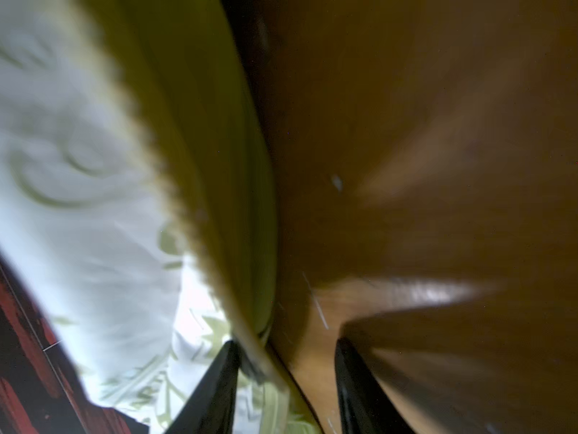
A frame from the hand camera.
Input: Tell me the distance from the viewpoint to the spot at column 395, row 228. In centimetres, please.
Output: 6.1 centimeters
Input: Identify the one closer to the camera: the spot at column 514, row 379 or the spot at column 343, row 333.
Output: the spot at column 514, row 379
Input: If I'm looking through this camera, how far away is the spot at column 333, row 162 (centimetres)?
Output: 6.7 centimeters
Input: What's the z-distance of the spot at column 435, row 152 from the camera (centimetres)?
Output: 4.9 centimeters
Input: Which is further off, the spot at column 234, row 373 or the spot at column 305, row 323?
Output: the spot at column 305, row 323
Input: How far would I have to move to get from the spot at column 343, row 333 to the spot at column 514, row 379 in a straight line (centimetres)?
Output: 5.0 centimeters
